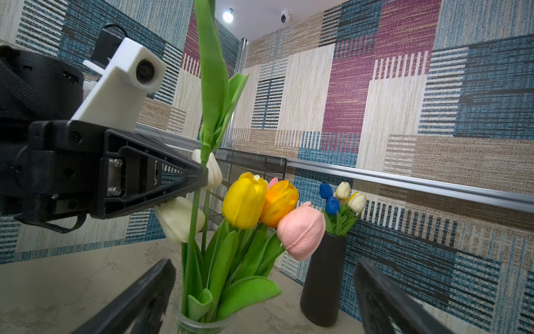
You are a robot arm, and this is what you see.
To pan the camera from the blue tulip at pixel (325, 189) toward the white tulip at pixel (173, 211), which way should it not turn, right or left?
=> right
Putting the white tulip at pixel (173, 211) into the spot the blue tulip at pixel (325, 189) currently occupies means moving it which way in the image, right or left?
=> right
